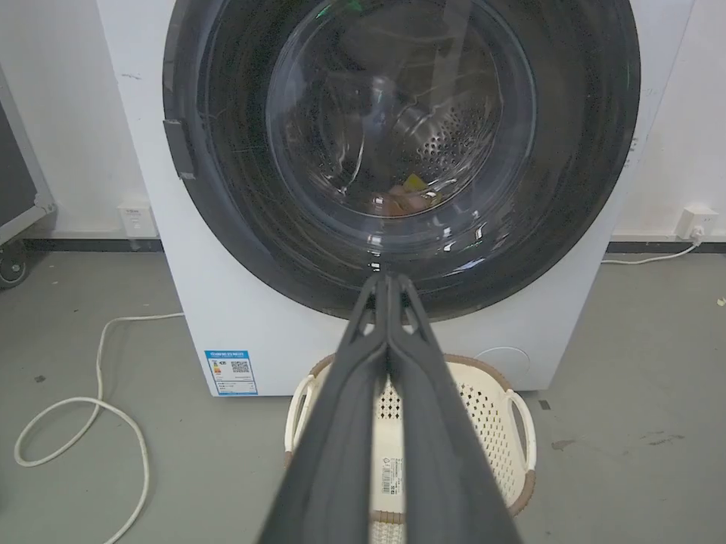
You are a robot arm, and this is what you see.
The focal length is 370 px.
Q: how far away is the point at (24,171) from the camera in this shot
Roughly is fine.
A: 39in
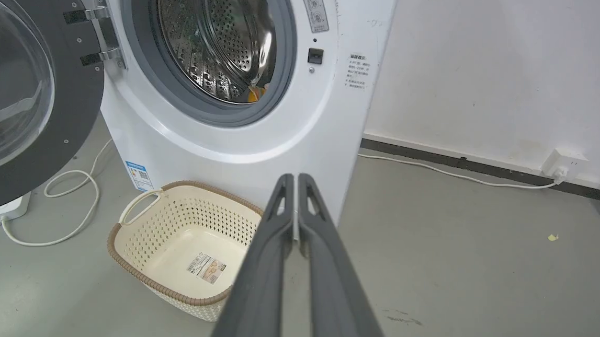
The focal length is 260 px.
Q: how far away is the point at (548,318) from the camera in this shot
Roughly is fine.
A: 23in
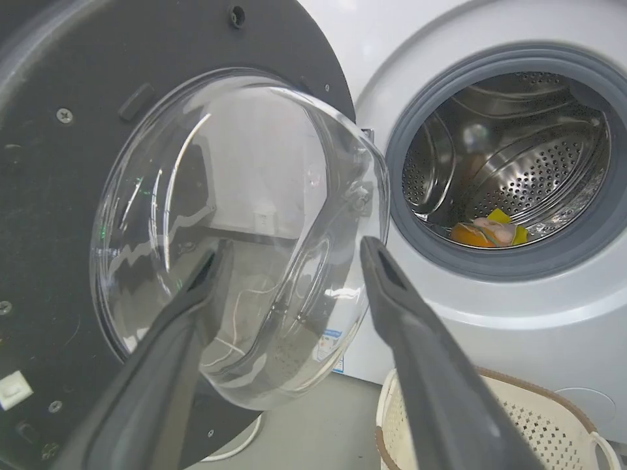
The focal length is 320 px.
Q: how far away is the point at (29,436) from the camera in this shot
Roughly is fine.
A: 7in
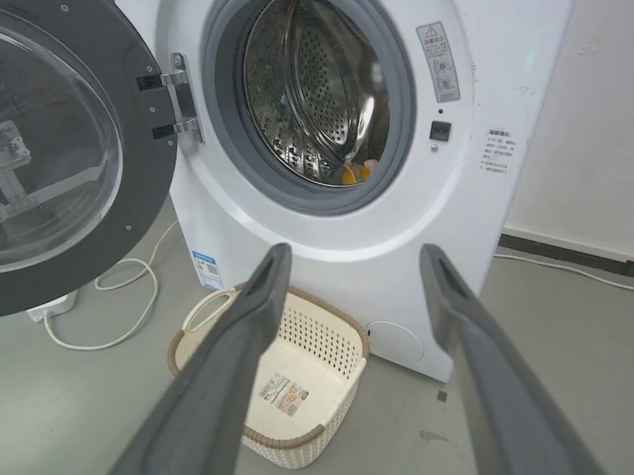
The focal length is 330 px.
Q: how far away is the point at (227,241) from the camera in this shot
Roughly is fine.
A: 27in
